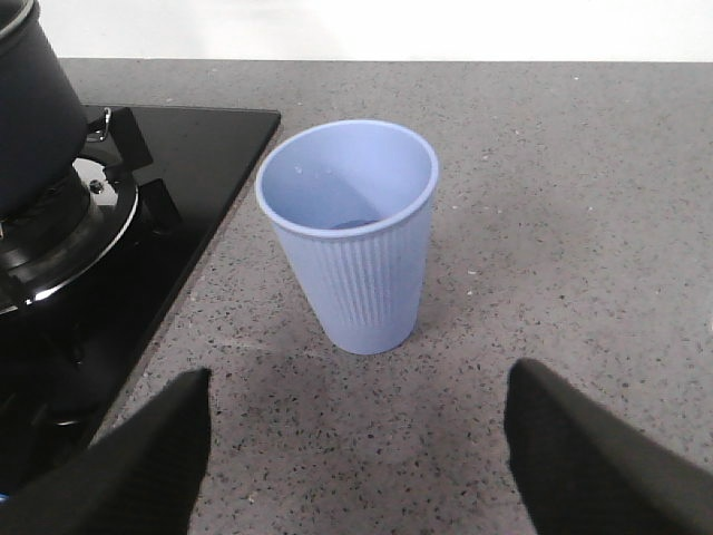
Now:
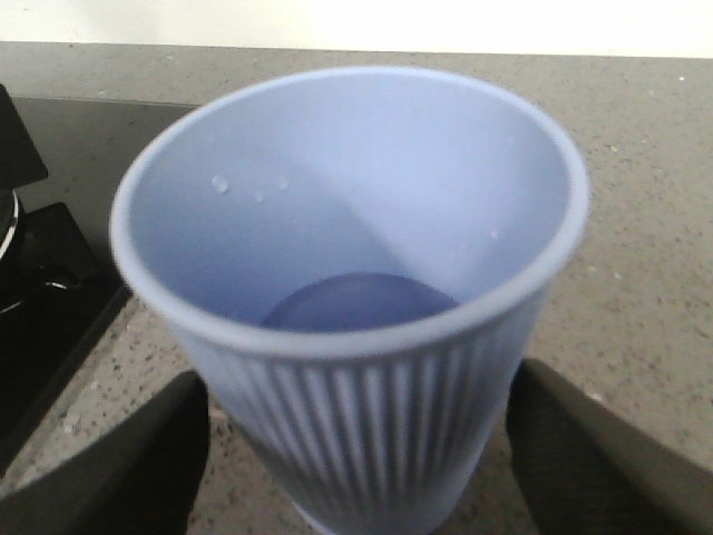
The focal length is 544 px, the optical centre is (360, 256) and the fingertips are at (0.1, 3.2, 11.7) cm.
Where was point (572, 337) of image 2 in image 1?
[467, 244]
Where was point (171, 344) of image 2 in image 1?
[242, 256]
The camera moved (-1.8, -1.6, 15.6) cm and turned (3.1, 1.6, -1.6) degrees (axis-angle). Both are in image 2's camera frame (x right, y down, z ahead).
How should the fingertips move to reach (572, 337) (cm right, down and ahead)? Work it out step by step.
Same point in image 1: (467, 244)
Lens distortion: small
Corrected for the turn = (467, 244) rotated by (-3.1, -1.6, 1.6) degrees = (451, 276)
Disparity in x = 451 - 572 = -121 px
Pixels from centre = 451 - 360 = 91 px
Depth = (focal length * move right - pixels from centre * move ahead) / disparity = (544 * (-1.8) - 91 * 15.6) / (-121) = (-979.2 - 1419.6) / (-121) = -2398.8 / (-121) = 19.8 cm
Right of the camera = (x - centre x) * depth / focal length = (572 - 360) * 19.8 / 544 = 7.7 cm
Down from the camera = (y - centre y) * depth / focal length = (337 - 256) * 19.8 / 544 = 2.9 cm
Offset = (right, down, depth) - fingertips = (7.7, 2.9, 19.8) - (0.1, 3.2, 11.7) = (7.6, -0.3, 8.1) cm
Is that point where the fingertips would close? no
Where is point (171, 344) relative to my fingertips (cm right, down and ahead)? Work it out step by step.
Same point in image 1: (242, 256)
Lens distortion: small
Corrected for the turn = (242, 256) rotated by (-3.1, -1.6, 1.6) degrees = (225, 282)
Disparity in y = 282 - 344 = -62 px
Pixels from centre = 282 - 256 = 26 px
Depth = (focal length * move down - pixels from centre * move ahead) / disparity = (544 * (-1.6) - 26 * 15.6) / (-62) = (-870.4 - 405.6) / (-62) = -1276 / (-62) = 20.6 cm
Right of the camera = (x - centre x) * depth / focal length = (171 - 360) * 20.6 / 544 = -7.2 cm
Down from the camera = (y - centre y) * depth / focal length = (344 - 256) * 20.6 / 544 = 3.3 cm
Offset = (right, down, depth) - fingertips = (-7.2, 3.3, 20.6) - (0.1, 3.2, 11.7) = (-7.3, 0.1, 8.9) cm
Is that point where the fingertips would close? no
